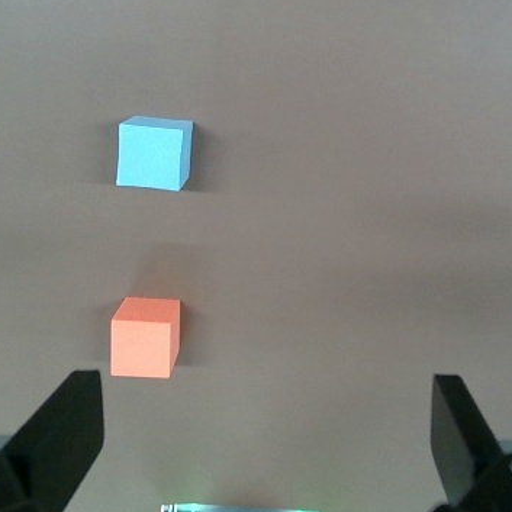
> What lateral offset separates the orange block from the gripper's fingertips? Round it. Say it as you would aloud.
left six inches
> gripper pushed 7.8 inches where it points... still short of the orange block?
yes
